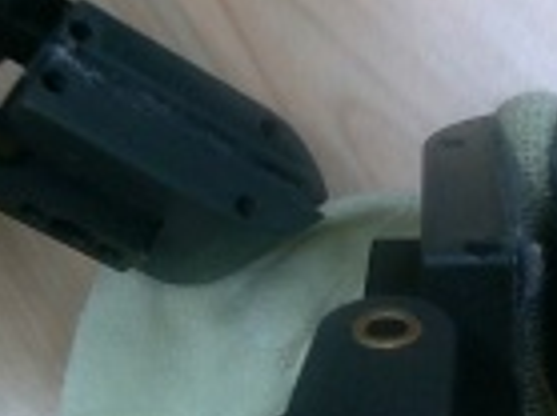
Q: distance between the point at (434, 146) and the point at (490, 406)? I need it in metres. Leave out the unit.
0.033
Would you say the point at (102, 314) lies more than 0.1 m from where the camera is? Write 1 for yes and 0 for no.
1
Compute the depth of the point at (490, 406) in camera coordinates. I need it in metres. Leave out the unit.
0.077
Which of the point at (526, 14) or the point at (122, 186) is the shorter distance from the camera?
point at (122, 186)
